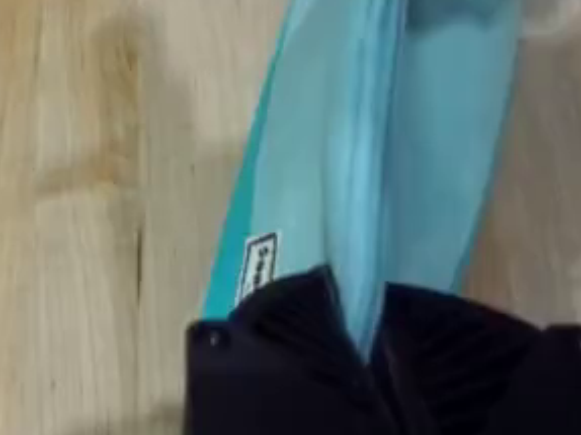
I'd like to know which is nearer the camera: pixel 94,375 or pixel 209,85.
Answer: Pixel 94,375, by the look of it.
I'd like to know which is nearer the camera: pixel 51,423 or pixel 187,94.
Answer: Pixel 51,423, by the look of it.
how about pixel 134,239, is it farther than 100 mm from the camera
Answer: yes
